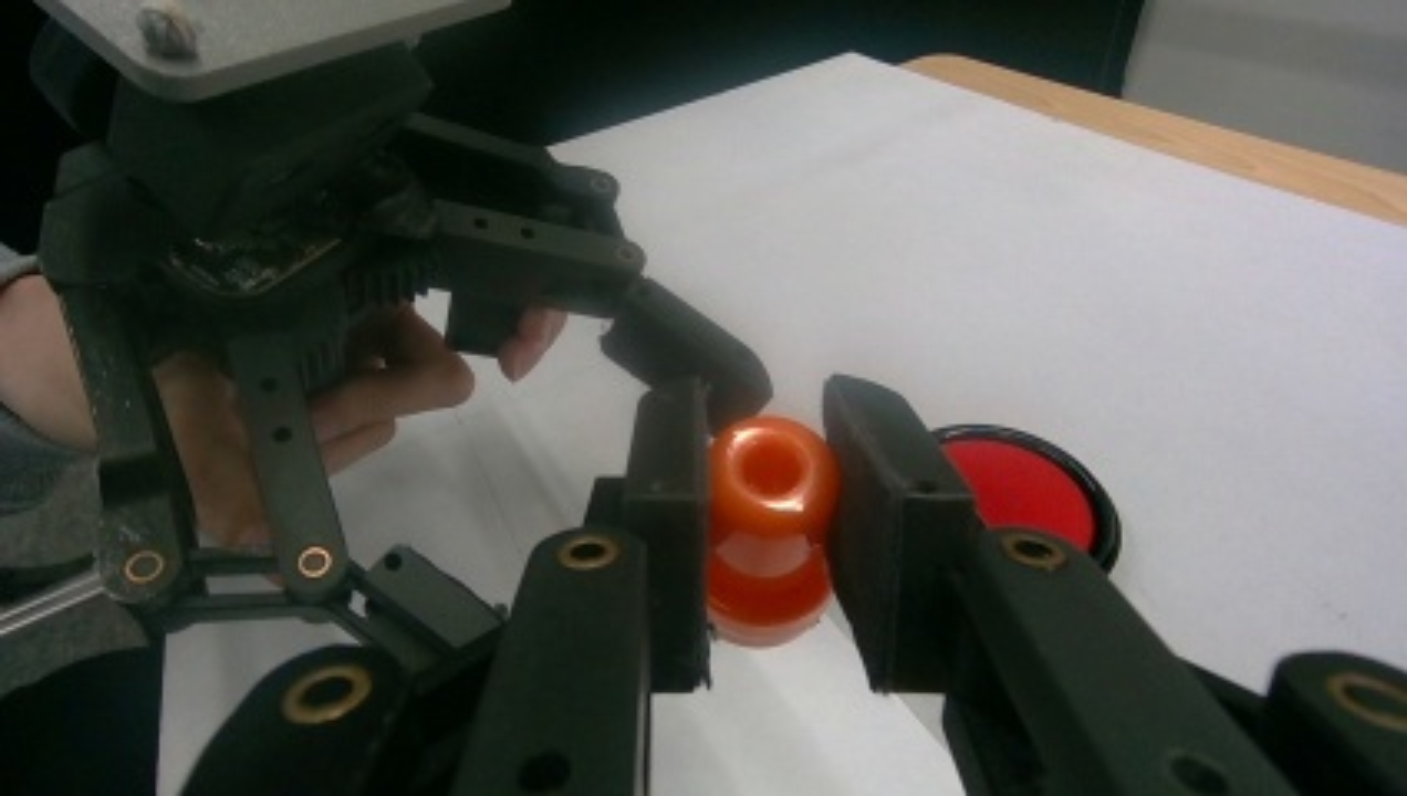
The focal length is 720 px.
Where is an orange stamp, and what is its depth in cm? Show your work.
Location: (771, 525)
Endpoints: (769, 645), (776, 420)
Apparent span = sqrt((776 - 769)^2 + (645 - 420)^2) = 225 px
Real span ≈ 3.0 cm
Depth = focal length * real span / apparent span = 720 * 3.0 / 225 = 9.6 cm
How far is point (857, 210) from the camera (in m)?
0.38
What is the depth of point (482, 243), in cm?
15.2
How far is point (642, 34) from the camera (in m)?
0.55
